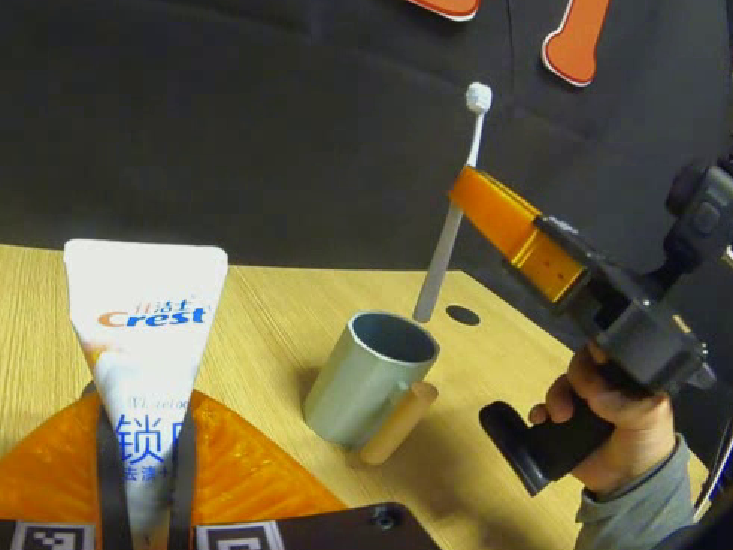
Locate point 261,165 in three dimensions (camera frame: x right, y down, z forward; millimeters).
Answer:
(-112, -136, 502)

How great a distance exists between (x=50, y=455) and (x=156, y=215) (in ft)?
1.458

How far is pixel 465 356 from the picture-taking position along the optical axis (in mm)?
612

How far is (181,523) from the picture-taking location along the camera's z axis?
0.246 ft

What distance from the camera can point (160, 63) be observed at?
0.367 metres

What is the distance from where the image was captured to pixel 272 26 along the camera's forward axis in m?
0.396

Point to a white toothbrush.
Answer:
(450,224)

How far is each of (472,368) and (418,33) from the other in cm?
44.4

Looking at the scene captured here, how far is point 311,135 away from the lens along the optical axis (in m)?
0.507

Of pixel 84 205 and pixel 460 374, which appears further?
pixel 460 374

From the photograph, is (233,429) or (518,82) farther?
(518,82)

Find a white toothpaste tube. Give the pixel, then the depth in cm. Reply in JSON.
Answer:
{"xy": [145, 316], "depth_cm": 11.2}

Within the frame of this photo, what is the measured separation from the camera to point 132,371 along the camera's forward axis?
107mm

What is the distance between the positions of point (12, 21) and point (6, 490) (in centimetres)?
41.8

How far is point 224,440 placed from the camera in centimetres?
11.0

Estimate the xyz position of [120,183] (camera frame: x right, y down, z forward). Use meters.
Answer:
(-0.250, -0.106, 0.431)

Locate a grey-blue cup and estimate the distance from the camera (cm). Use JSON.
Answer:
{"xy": [370, 378], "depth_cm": 36.6}

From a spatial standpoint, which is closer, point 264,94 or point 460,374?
point 264,94

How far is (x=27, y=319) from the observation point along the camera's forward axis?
347mm

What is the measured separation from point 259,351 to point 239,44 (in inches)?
13.37
